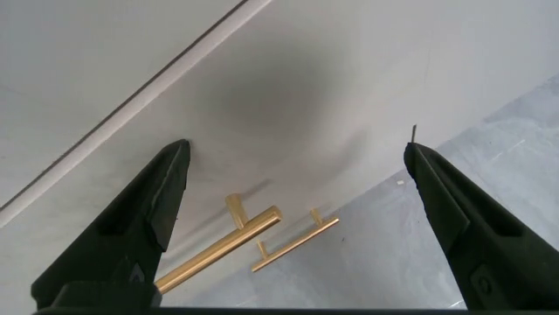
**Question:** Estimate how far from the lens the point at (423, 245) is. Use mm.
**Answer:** 553 millimetres

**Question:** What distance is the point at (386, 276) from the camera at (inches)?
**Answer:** 22.4 inches

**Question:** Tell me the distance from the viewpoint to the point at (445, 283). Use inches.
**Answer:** 21.2 inches

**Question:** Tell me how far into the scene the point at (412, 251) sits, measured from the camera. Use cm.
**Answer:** 55.7 centimetres

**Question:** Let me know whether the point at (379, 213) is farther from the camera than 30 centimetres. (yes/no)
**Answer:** Yes

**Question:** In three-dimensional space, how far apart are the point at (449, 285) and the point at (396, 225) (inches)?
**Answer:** 5.7 inches

